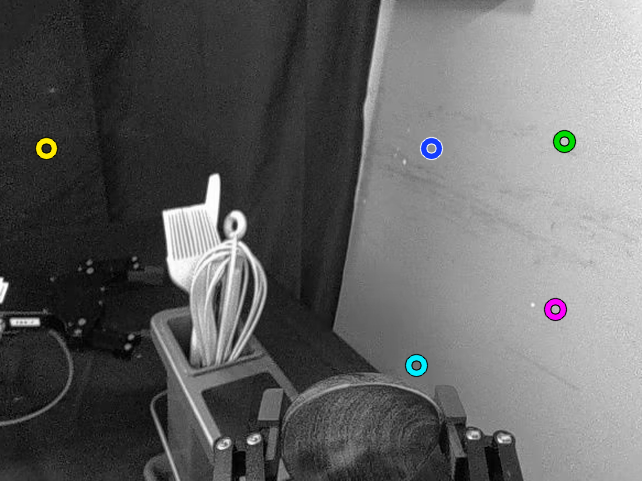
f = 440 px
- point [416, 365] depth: 0.897 m
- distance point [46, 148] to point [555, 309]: 0.846 m
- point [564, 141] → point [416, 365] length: 0.519 m
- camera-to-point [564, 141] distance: 0.602 m
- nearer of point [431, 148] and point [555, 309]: Point [555, 309]
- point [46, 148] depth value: 0.711 m
